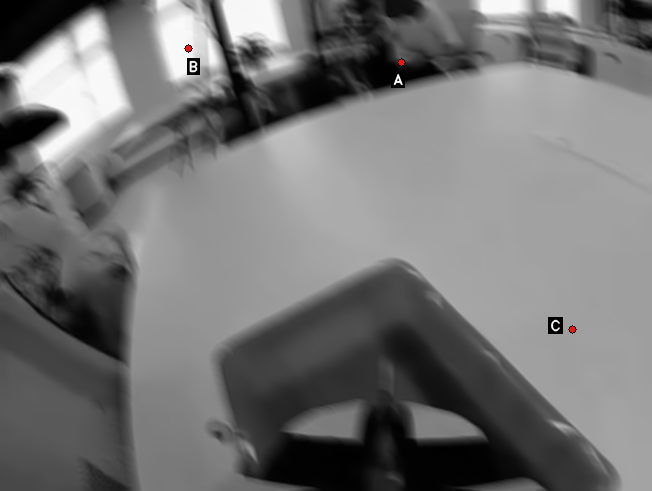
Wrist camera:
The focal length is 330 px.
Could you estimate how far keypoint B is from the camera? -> 125.4 in
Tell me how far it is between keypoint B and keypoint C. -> 169.4 in
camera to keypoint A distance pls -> 72.9 in
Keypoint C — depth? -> 6.5 in
